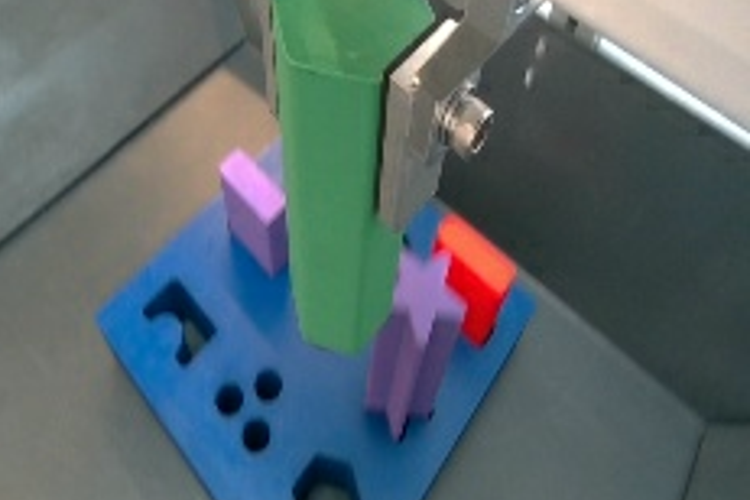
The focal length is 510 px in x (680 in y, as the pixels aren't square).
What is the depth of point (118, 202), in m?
0.470
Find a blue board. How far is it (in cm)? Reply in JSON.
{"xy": [264, 417], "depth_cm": 33.2}
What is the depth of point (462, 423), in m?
0.333
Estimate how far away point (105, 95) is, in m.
0.492
